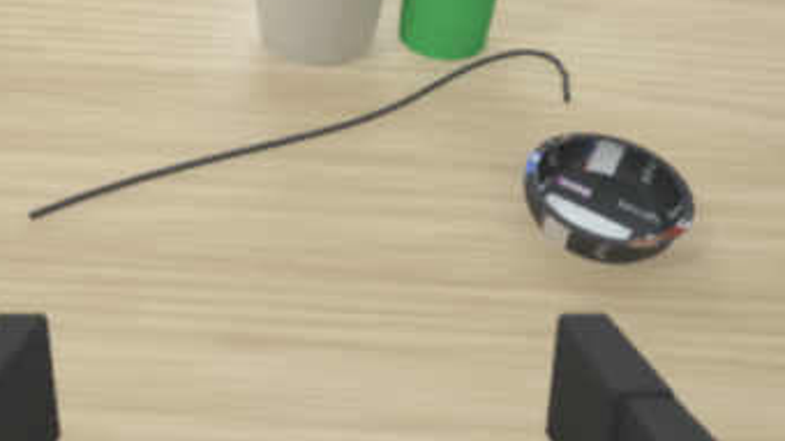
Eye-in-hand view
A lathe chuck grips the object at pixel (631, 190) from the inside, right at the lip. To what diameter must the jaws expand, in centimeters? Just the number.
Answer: 6.9
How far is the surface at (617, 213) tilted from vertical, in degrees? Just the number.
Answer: 90
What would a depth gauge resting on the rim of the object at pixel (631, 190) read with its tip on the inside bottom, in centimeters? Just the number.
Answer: 1.6
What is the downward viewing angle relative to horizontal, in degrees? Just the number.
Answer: 45
